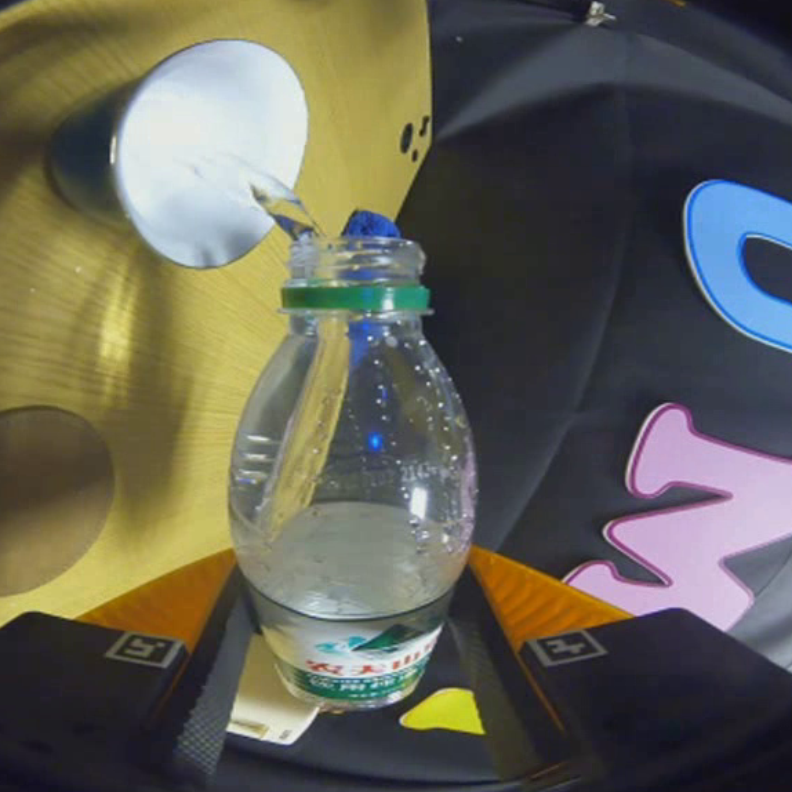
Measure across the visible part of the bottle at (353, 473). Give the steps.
Physical span ≈ 6.2 cm
Endpoints: (231, 473), (475, 473)
Span in the image = 475 - 231 = 244 px
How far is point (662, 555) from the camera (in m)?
0.331
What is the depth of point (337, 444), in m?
0.091
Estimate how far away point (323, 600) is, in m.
0.096
